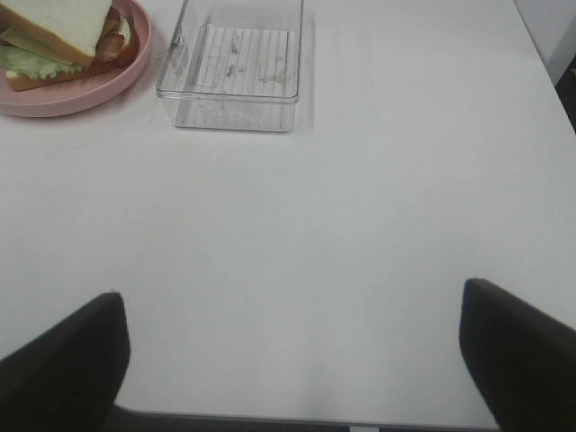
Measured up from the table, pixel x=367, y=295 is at 0.000m.
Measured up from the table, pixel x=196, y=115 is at 0.016m.
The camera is 0.327m above the table.
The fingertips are 0.211m off the table.
